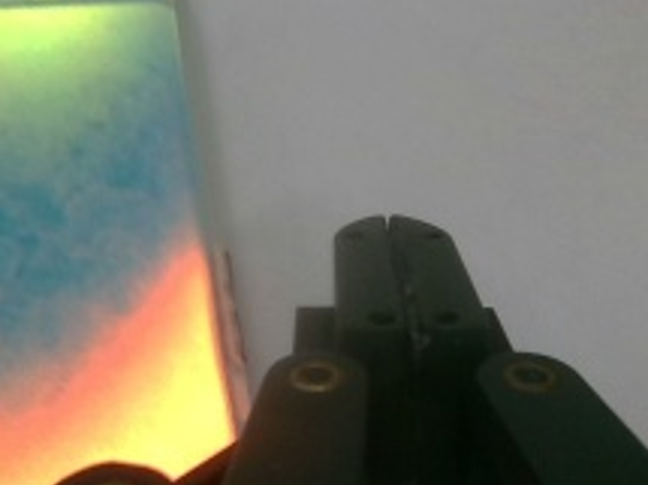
Could you tell me how far apart the spot at (565, 40) and the spot at (348, 125) really are?
a: 4.3 cm b: 7.6 cm
=> b
Between the spot at (140, 305) and the spot at (541, 254), how far is it?
a: 4.4 cm b: 2.1 cm c: 1.0 cm d: 9.3 cm
=> d
How far does the camera sit from the spot at (308, 70)?
a: 17.4 cm b: 8.8 cm
=> a
The spot at (140, 305) closer than 30 cm to the lens?
a: No b: Yes
=> b
